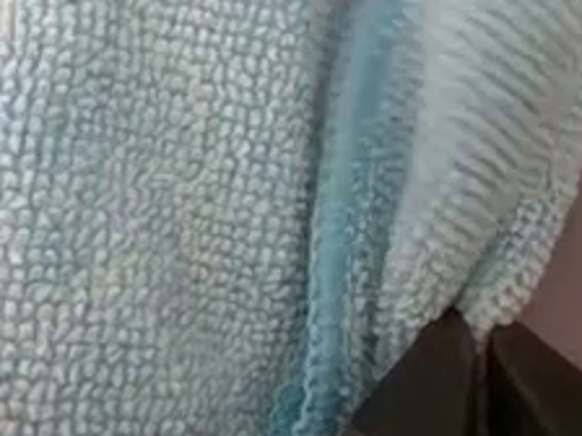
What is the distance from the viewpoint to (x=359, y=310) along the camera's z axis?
0.106m

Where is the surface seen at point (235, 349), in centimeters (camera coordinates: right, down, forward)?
(-0.7, 1.7, 10.9)

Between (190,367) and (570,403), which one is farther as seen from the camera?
(190,367)

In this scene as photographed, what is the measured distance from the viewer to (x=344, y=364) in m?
0.106

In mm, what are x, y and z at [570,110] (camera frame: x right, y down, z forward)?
(36, -14, 105)

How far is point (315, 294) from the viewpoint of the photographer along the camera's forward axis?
10.8cm

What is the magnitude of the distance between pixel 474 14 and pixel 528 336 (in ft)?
0.133

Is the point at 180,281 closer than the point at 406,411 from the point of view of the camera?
No

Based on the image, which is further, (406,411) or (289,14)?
(289,14)

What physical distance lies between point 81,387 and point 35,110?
3.5 centimetres

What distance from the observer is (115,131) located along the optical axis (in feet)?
0.361

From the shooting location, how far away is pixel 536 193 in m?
0.106

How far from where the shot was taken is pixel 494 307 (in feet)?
0.343

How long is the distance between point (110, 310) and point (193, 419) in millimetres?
17

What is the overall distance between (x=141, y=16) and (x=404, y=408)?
0.061 metres

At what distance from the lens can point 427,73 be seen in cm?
10.4

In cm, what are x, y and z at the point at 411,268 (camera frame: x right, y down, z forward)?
(1.5, 0.6, 10.3)

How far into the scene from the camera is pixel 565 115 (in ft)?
0.344

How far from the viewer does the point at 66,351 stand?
10.8 centimetres

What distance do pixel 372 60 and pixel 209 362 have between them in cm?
4.4
